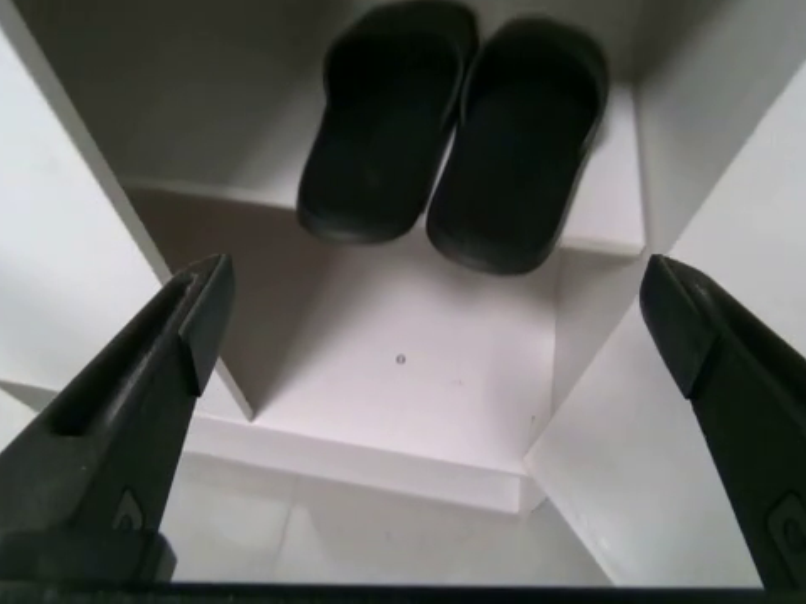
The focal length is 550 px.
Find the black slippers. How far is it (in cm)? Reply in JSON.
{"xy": [448, 123], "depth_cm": 31.5}
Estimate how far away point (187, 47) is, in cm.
39.6
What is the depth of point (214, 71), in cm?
39.0
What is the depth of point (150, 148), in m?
0.363
